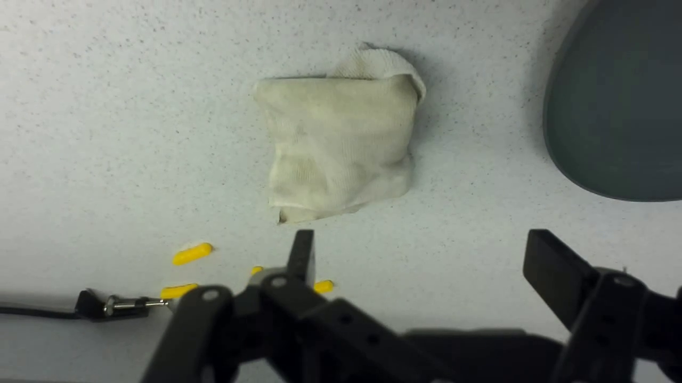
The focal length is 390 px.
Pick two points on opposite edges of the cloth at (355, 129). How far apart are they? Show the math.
Actual size: about 11.7 cm
Edges: (274, 141), (413, 122)
Size in pixels = sqrt((413 - 274)^2 + (141 - 122)^2) = 140 px
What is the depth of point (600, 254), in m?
0.458
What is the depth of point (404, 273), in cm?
49.8
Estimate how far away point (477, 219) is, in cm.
41.7
